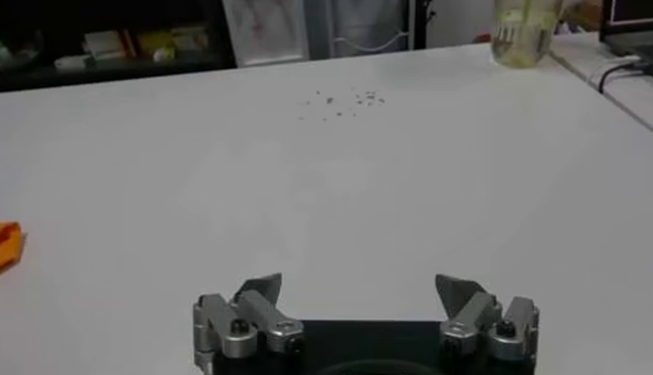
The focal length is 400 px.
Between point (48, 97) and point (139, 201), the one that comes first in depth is point (139, 201).
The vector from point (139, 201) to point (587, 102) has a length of 0.514 m.
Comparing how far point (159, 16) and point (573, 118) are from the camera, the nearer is point (573, 118).
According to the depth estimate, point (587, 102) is 0.468 m from the camera.
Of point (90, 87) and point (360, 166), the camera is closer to point (360, 166).
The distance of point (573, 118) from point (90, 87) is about 0.695 m.
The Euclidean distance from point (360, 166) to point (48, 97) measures 0.533 m.
